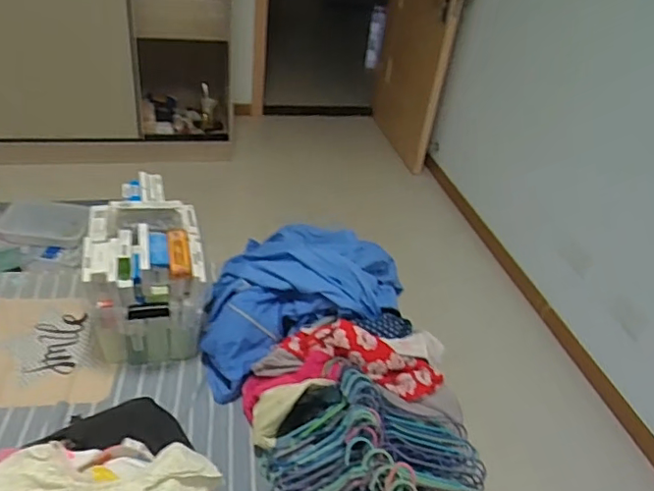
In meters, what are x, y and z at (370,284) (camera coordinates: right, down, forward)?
(0.112, 0.099, 1.422)

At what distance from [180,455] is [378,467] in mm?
411

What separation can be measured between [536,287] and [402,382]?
56.36 inches

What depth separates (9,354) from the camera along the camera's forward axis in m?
1.331

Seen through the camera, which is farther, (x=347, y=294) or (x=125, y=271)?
(x=347, y=294)

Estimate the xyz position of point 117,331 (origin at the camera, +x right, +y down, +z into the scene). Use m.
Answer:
(-0.482, 0.198, 1.279)

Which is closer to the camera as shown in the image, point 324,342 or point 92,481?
point 92,481

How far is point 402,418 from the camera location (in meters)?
1.213

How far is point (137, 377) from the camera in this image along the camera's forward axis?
132.3cm

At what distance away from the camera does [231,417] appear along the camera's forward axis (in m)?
1.263

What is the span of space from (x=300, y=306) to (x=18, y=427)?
660mm

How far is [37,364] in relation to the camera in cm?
132.2

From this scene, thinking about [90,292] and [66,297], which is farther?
[66,297]

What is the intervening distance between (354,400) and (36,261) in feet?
5.496

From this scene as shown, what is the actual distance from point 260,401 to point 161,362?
0.316m

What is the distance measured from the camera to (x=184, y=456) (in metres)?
0.785

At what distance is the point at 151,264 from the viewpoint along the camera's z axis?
120.9cm

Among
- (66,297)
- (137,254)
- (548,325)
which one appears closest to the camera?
(137,254)

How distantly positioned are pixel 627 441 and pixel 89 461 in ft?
5.663

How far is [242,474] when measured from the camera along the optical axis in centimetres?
114.1

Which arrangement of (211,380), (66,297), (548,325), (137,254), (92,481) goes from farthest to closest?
(548,325)
(66,297)
(211,380)
(137,254)
(92,481)

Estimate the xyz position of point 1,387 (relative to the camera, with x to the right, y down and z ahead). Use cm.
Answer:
(-73.7, 32.1, 126.0)

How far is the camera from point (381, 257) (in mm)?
1553
